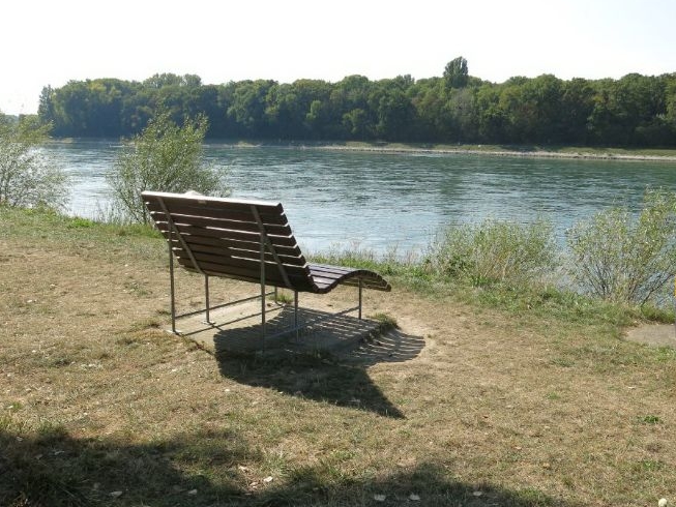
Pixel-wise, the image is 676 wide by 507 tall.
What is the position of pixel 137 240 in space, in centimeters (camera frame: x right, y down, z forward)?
(-292, -19, 1156)

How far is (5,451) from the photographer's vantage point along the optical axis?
4.01 m

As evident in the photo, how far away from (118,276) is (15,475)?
5.49 metres

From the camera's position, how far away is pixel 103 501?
11.6ft

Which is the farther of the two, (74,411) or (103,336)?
(103,336)

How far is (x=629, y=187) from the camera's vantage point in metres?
46.6

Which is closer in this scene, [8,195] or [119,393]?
[119,393]

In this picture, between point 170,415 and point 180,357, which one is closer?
point 170,415

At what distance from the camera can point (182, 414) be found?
15.5 ft

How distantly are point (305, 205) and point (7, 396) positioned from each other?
32339 millimetres

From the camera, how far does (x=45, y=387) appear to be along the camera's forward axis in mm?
5255

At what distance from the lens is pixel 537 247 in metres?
15.0

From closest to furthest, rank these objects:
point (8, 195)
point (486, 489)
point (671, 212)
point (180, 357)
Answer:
point (486, 489) < point (180, 357) < point (671, 212) < point (8, 195)

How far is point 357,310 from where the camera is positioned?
7.73m

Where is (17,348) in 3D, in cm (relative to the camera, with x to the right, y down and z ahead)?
(-245, 72, 608)

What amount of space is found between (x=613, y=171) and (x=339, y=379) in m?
62.5

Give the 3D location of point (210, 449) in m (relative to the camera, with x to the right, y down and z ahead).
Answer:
(-0.67, 1.04, 4.17)

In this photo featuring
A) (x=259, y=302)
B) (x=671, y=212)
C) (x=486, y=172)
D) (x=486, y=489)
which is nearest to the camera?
(x=486, y=489)

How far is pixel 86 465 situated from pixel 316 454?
115 cm

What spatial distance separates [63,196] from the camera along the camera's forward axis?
3236cm

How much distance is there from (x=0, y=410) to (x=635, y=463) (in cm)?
365

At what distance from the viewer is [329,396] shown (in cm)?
512

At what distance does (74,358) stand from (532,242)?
35.4 ft
